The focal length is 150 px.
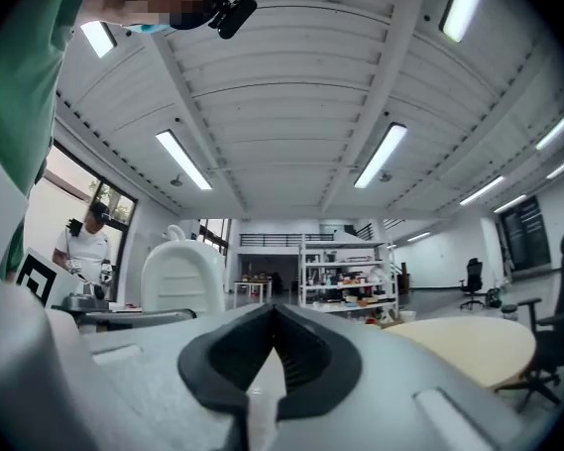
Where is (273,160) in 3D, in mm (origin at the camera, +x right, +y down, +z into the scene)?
(-131, -1002, 2174)

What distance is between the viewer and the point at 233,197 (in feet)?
9.159

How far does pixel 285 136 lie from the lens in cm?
175.2

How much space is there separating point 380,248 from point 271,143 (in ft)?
10.441

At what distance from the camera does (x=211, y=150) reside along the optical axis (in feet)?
5.661

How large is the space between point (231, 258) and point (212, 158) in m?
3.906

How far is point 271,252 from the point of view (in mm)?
5142

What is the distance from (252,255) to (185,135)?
435.3 centimetres

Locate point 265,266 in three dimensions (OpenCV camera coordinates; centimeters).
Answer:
(-60.1, 146.2, 520.0)

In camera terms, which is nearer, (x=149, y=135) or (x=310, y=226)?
(x=149, y=135)

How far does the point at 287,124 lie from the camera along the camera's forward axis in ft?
5.205

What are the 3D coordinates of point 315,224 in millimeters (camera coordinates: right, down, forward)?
(1240, -39, 5412)

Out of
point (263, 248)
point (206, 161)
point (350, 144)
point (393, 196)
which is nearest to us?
point (350, 144)

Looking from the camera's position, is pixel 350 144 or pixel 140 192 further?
pixel 140 192

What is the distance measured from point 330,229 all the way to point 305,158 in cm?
363.1

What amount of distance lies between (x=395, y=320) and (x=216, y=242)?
206.27 inches

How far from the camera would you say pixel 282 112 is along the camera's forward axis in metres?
1.438

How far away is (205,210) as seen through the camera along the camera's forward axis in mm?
3540

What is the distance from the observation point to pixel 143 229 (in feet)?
7.801

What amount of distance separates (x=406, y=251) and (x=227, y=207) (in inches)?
262.52

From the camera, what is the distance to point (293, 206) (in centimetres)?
355.1

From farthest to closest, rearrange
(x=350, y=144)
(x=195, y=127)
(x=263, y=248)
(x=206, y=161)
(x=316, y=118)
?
1. (x=263, y=248)
2. (x=206, y=161)
3. (x=350, y=144)
4. (x=316, y=118)
5. (x=195, y=127)

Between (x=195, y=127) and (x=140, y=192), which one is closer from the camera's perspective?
(x=195, y=127)
